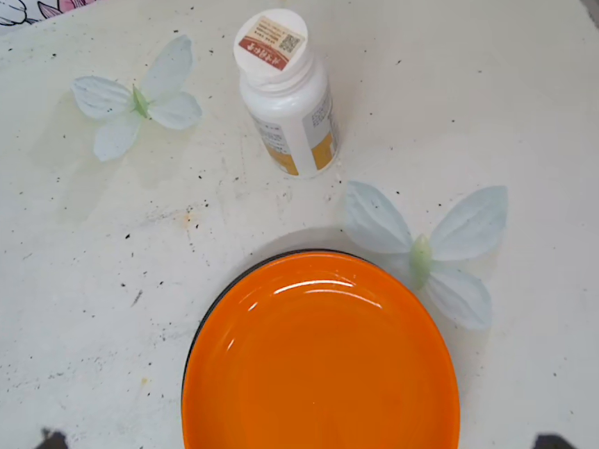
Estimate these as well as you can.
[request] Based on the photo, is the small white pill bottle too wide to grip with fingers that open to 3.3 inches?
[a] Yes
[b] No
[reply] [b] No
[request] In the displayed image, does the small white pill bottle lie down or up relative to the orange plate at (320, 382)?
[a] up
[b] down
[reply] [a] up
